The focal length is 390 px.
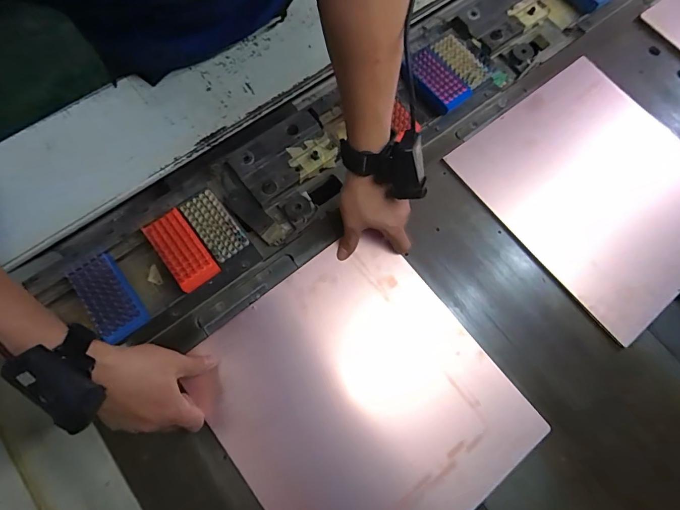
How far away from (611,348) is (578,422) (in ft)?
0.364

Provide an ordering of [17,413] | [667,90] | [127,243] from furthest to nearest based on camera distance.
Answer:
[667,90]
[127,243]
[17,413]

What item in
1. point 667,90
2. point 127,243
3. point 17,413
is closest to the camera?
point 17,413

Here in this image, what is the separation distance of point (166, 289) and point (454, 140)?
0.490 meters

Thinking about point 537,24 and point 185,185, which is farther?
point 537,24

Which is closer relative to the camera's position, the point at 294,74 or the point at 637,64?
the point at 294,74

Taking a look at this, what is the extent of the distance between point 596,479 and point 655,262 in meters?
0.306

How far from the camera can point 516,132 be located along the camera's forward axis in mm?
609

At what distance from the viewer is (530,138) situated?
0.605 meters

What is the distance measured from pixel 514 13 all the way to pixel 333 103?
389mm

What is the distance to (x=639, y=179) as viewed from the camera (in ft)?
1.974

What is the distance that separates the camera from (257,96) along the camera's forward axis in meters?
0.559

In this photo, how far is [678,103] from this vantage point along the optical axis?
65.3 centimetres

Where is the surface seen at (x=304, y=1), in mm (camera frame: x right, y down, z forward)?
(-54, -392, 598)

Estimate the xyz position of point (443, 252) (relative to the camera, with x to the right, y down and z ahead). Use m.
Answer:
(0.148, -0.003, 0.557)

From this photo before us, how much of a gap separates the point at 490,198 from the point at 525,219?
0.059 metres

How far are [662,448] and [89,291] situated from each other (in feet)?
2.458

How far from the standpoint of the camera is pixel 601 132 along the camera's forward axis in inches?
24.60

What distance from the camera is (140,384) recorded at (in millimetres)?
388

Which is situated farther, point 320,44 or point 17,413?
point 320,44

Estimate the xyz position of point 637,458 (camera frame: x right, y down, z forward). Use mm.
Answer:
(367, 252, 478)

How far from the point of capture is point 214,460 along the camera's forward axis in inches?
18.31

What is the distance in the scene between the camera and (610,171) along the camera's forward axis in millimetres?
612
